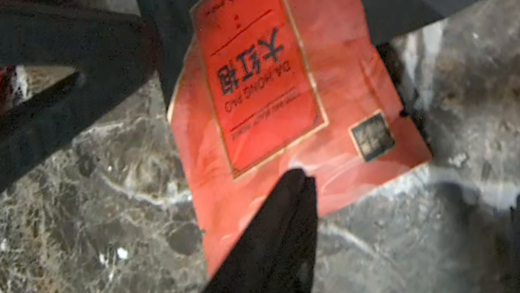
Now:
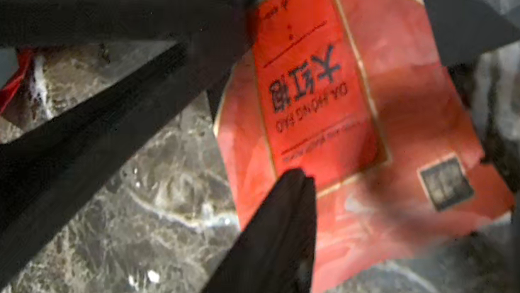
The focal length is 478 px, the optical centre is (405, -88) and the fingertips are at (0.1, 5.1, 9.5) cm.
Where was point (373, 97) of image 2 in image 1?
[312, 71]
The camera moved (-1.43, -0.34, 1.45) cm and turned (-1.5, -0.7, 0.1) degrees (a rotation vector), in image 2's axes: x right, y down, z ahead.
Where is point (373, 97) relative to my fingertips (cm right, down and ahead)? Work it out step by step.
In image 1: (312, 71)
Lens distortion: small
With the camera's turn undone = (312, 71) rotated by (1.5, 0.7, -0.1) degrees = (319, 57)
Shift in x = 319 - 373 = -54 px
Pixels from centre = 319 - 405 = -86 px
Depth = (focal length * move right - pixels from centre * move ahead) / shift = (478 * (-1.43) - (-86) * 1.45) / (-54) = (-683.54 - (-124.7)) / (-54) = -558.84 / (-54) = 10.3 cm
Right of the camera ≈ -0.7 cm
Down from the camera ≈ 3.7 cm
From the fingertips = (right, down, depth) - fingertips = (-0.7, 3.7, 10.3) - (0.1, 5.1, 9.5) = (-0.8, -1.4, 0.8) cm
Is that point where the fingertips would close? maybe
